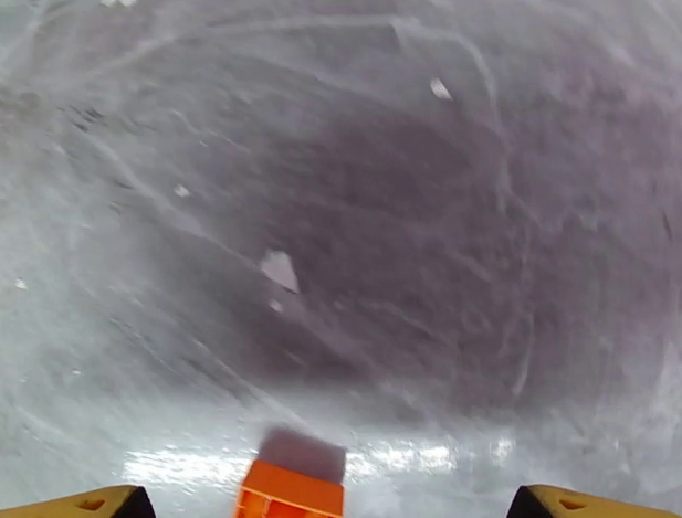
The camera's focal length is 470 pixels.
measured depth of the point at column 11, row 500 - 5.8 in
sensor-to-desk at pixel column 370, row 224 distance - 5.5 in
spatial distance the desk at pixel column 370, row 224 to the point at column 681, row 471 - 6.6 in
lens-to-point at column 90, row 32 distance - 5.6 in
